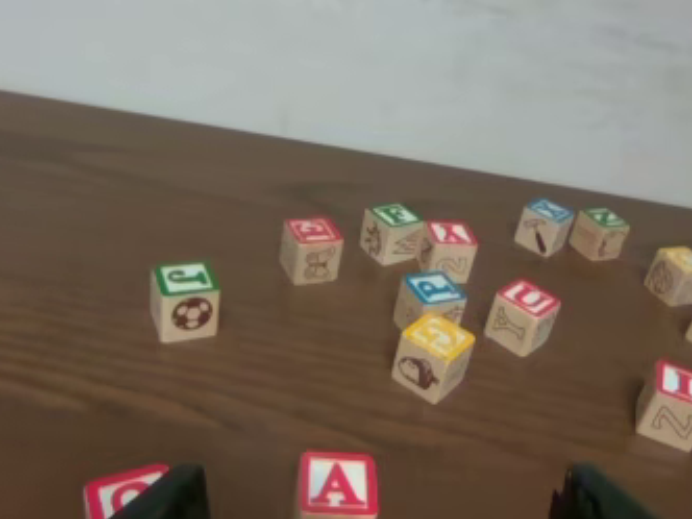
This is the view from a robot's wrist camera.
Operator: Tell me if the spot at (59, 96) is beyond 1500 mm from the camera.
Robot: no
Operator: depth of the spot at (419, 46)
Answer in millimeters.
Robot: approximately 572 mm
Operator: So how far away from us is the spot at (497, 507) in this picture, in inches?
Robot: approximately 11.9 in
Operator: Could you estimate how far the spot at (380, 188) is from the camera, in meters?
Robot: approximately 0.558 m
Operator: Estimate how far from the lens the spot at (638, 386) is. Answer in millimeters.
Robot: approximately 389 mm
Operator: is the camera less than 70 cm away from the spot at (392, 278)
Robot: yes
